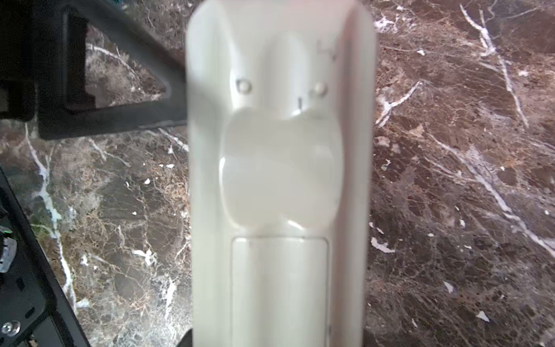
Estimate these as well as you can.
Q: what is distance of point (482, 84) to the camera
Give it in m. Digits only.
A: 0.291
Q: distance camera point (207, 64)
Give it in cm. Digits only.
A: 6.7
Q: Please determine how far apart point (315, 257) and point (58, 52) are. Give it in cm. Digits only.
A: 12.4
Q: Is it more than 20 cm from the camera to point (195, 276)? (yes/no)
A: No
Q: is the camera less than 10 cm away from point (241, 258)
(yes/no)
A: Yes
